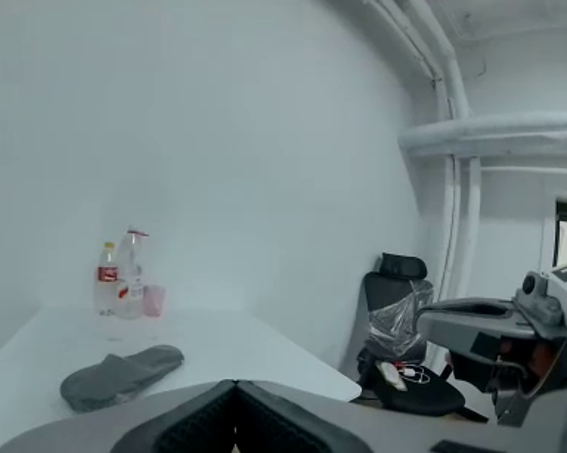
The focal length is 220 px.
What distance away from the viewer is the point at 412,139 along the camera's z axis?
5.806 feet

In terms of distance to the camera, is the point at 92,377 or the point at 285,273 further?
the point at 285,273

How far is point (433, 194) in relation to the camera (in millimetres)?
2302

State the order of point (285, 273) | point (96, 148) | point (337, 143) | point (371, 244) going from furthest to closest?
point (371, 244) → point (337, 143) → point (285, 273) → point (96, 148)

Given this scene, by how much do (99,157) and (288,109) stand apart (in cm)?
85.0

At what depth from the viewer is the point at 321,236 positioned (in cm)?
121.4

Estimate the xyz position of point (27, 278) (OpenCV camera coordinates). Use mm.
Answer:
(-798, 122, 407)

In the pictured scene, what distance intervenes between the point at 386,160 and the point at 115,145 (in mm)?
1678

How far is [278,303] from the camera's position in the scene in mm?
1040

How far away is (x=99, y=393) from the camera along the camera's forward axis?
0.204m

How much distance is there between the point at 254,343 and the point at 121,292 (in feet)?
1.482

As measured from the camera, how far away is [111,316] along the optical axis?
1.773 ft

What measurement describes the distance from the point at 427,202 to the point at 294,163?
1.805 meters

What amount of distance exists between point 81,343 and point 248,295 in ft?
2.217

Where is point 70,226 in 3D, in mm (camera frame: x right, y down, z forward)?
(-661, -33, 513)

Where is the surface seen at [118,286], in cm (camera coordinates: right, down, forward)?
(-50.8, 17.4, 55.4)

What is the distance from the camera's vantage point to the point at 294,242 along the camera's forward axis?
109.4cm

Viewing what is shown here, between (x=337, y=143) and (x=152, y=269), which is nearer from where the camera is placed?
(x=152, y=269)

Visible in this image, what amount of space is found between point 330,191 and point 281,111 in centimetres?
47.7

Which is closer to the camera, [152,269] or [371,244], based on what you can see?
[152,269]

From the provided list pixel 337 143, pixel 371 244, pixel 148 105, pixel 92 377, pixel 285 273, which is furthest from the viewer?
pixel 371 244

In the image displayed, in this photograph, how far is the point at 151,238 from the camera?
2.241 ft

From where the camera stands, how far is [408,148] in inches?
73.34
